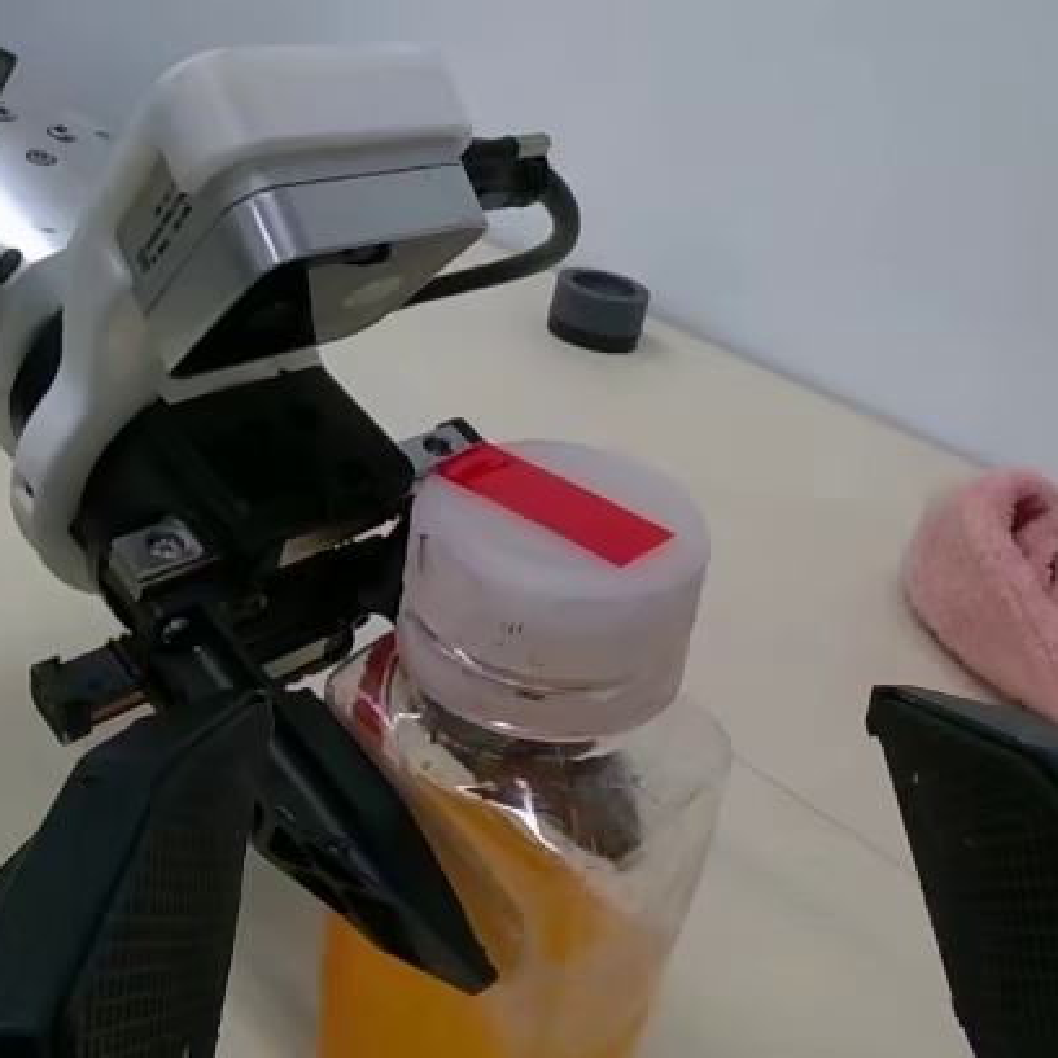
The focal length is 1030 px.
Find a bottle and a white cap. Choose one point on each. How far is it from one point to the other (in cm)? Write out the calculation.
Bottle: at (519, 706), depth ~ 13.9 cm
White cap: at (538, 636), depth ~ 13.2 cm
Offset across the image ~ 1.0 cm
Depth offset = 13.9 - 13.2 = 0.7 cm
Total distance = sqrt(offset across the image**2 + depth offset**2) = sqrt(1.0**2 + 0.7**2) = 1.2 cm
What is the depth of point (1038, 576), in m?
0.416
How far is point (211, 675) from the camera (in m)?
0.170
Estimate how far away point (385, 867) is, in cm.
14.7
